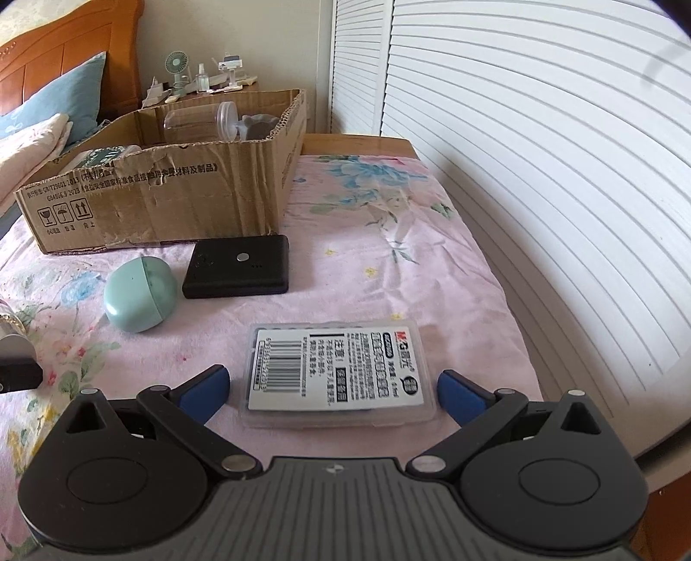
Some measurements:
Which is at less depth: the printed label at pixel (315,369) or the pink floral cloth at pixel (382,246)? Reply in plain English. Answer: The printed label, it seems.
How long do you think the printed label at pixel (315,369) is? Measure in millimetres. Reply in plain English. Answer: 80 mm.
